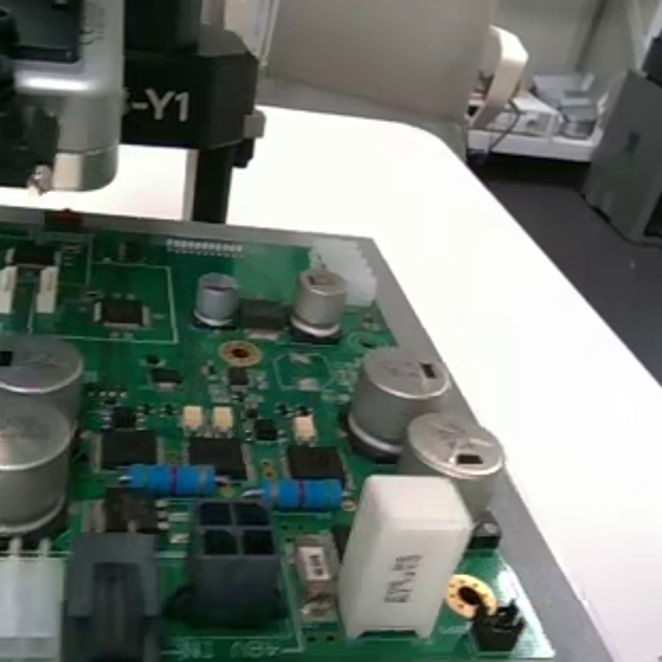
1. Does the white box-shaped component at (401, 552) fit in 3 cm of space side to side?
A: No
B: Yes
B: Yes
